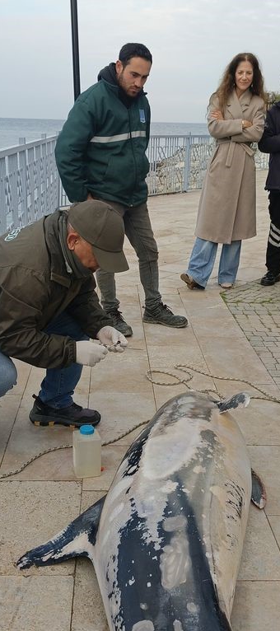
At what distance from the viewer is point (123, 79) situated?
5127 millimetres

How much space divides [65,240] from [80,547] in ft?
4.65

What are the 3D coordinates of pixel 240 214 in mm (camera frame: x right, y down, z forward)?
(1030, -1029, 6951)

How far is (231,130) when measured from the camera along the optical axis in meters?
6.66

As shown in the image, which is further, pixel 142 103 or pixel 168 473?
pixel 142 103

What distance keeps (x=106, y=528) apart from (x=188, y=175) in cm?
1442

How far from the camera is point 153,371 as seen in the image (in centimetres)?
501

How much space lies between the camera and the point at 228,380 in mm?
4895

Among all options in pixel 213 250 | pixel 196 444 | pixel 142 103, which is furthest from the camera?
pixel 213 250

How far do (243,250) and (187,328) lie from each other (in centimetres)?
405

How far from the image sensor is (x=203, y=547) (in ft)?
7.69

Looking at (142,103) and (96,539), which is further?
(142,103)

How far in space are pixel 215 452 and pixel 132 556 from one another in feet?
2.50

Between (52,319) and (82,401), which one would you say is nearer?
(52,319)

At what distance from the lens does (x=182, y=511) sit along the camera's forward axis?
249 centimetres

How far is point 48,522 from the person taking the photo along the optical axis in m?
3.08

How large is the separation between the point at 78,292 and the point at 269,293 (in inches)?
157

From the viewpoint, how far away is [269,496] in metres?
3.36

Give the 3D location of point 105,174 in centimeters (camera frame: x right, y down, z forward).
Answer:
(-27, -111, 534)

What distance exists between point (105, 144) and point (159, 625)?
13.0ft

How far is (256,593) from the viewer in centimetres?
266

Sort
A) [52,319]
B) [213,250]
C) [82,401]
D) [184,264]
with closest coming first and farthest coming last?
1. [52,319]
2. [82,401]
3. [213,250]
4. [184,264]

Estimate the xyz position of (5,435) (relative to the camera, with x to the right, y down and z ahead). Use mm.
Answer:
(-792, 705, 3956)
